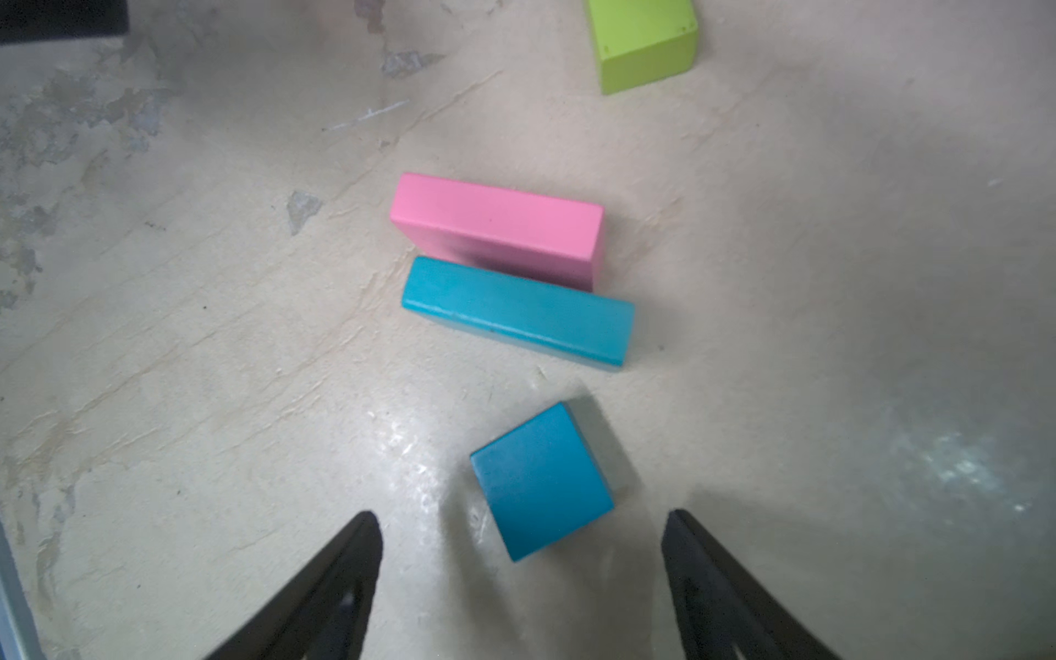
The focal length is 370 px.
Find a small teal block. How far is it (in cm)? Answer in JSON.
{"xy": [540, 479], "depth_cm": 9.9}
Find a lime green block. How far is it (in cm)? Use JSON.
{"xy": [643, 31], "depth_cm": 11.6}
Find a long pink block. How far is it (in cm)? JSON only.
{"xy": [522, 235], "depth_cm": 10.0}
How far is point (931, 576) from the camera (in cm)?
9.0
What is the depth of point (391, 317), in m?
0.133
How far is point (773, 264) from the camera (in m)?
0.110
